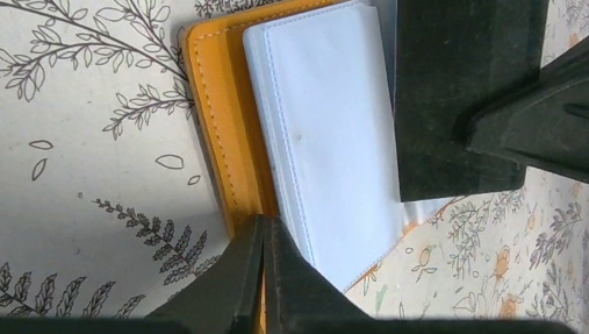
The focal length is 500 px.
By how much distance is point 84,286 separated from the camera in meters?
0.118

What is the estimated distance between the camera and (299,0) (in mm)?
156

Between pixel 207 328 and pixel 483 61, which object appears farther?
pixel 483 61

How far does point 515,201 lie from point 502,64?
15.0 cm

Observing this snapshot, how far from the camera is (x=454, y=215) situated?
0.250 m

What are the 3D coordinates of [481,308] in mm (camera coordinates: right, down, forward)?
(103, 78, 281)

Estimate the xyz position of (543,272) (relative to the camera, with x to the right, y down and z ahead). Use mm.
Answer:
(169, 72, 348)

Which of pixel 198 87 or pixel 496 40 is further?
pixel 496 40

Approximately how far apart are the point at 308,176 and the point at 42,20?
0.275 ft

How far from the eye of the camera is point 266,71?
0.453ft

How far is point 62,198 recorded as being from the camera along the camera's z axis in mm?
113

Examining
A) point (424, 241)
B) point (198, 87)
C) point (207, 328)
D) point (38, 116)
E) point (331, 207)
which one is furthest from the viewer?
point (424, 241)

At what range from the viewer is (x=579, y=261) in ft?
1.338

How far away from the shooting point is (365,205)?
0.176 metres

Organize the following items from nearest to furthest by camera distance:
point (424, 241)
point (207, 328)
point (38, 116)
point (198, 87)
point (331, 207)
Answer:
1. point (207, 328)
2. point (38, 116)
3. point (198, 87)
4. point (331, 207)
5. point (424, 241)

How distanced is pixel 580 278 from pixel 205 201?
15.11 inches

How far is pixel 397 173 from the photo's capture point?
0.621ft

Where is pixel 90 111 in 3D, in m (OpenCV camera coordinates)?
(-0.048, -0.013, 0.116)

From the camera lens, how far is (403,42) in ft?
0.565

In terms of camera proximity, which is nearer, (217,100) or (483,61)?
(217,100)

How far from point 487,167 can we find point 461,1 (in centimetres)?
6.3

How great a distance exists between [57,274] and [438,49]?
13.7cm

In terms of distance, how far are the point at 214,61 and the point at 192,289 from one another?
0.068 metres
